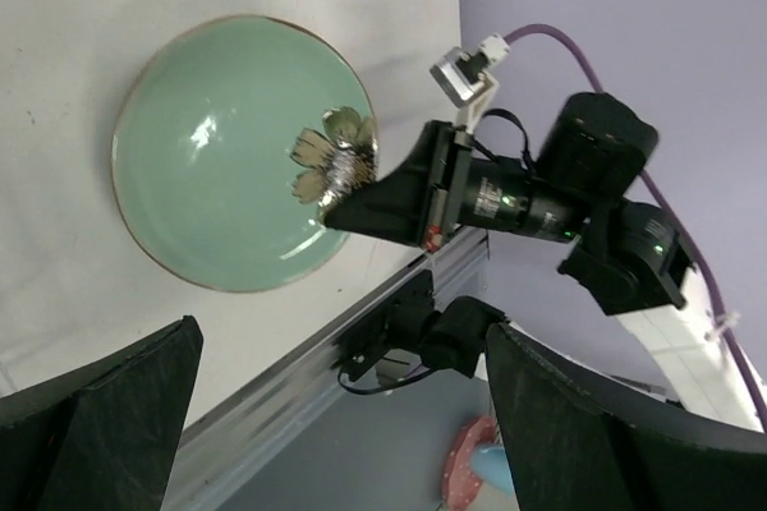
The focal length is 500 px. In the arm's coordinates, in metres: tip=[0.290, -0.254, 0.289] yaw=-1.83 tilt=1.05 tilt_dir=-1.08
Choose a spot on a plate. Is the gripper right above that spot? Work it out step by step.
Plate: at (229, 153)
Where the gripper would land: (11, 230)
Offset right in the image ≈ 0.135 m
Offset up in the image ≈ 0.047 m
Image right, in the arm's axes = (cos(yaw), sin(yaw)) = (cos(-1.83), sin(-1.83)) = (-0.256, -0.967)
Image up, in the arm's axes = (-sin(yaw), cos(yaw)) = (0.967, -0.256)
Move = offset right · image right + offset up · image up = 0.135 · (-0.256, -0.967) + 0.047 · (0.967, -0.256) = (0.011, -0.143) m
New position = tip + move = (0.290, -0.254) + (0.011, -0.143) = (0.301, -0.397) m
Distance to move = √(0.011² + (-0.143)²) = 0.143 m
Lined up (within 0.02 m)? 0.143 ≥ 0.02, so no
